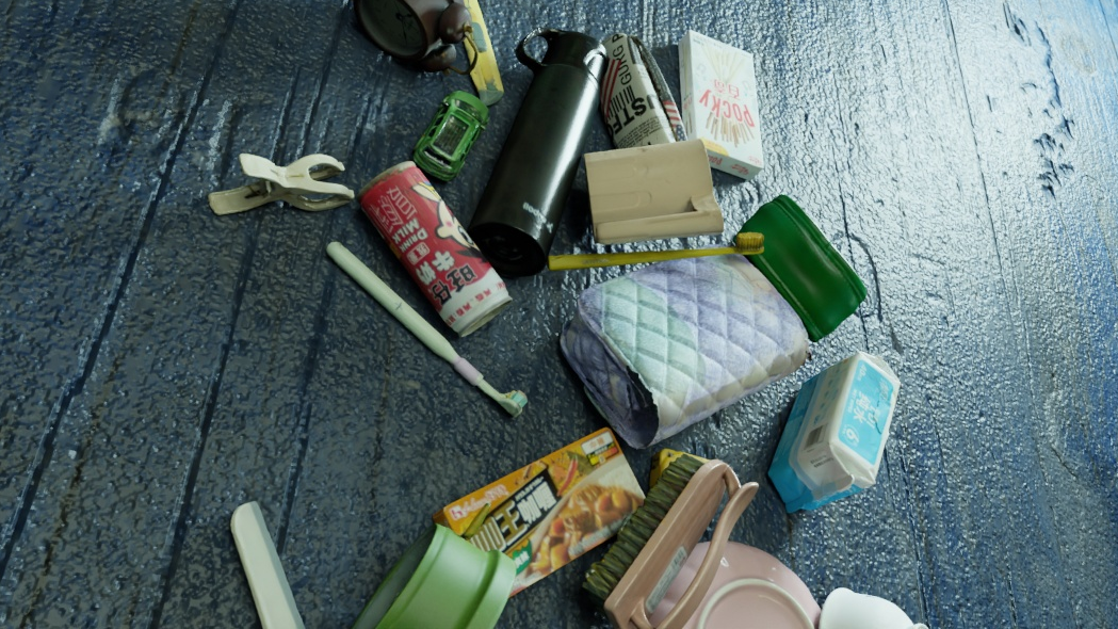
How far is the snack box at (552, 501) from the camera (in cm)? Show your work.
Opposite edges: (435, 522), (613, 433)
True span ≈ 14.6 cm
Span in pixels = √((613 - 435)² + (522 - 433)²) = 199 px
Focal length ≈ 980 px
Depth = focal length × true span / span in pixels = 980 × 14.6 / 199 = 71.9 cm
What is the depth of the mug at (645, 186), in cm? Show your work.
Opposite edges: (588, 200), (712, 185)
True span ≈ 10.6 cm
Span in pixels = √((712 - 588)² + (200 - 185)²) = 125 px
Depth = focal length × true span / span in pixels = 980 × 10.6 / 125 = 83.1 cm
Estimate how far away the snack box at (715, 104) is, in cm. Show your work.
Opposite edges: (714, 39), (724, 172)
True span ≈ 14.1 cm
Span in pixels = √((724 - 714)² + (172 - 39)²) = 133 px
Depth = focal length × true span / span in pixels = 980 × 14.1 / 133 = 103.9 cm
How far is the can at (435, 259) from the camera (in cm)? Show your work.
Opposite edges: (379, 174), (488, 322)
True span ≈ 14.1 cm
Span in pixels = √((488 - 379)² + (322 - 174)²) = 184 px
Depth = focal length × true span / span in pixels = 980 × 14.1 / 184 = 75.1 cm
